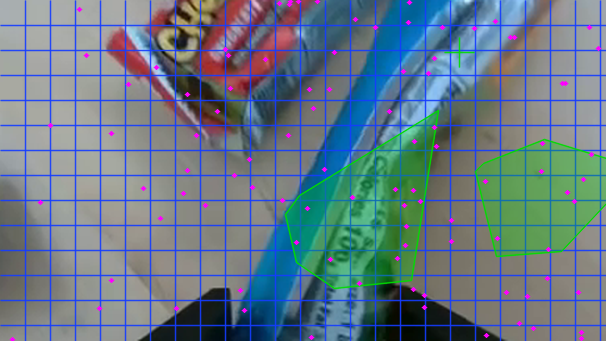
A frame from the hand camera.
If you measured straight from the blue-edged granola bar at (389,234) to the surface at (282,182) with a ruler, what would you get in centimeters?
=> Approx. 3.5 centimetres.
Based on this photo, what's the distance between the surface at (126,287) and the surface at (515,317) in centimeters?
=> Approx. 8.7 centimetres.
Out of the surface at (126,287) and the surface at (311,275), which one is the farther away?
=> The surface at (126,287).
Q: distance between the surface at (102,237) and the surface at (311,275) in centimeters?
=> Approx. 5.9 centimetres.
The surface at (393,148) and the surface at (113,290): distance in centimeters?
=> Approx. 7.3 centimetres.
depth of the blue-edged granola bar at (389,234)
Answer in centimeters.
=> Approx. 9.5 centimetres.
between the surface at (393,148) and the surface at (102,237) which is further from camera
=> The surface at (102,237).
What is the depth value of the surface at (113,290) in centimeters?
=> Approx. 11.8 centimetres.
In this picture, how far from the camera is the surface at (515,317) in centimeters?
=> Approx. 11.1 centimetres.
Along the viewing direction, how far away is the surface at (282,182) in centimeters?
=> Approx. 12.2 centimetres.
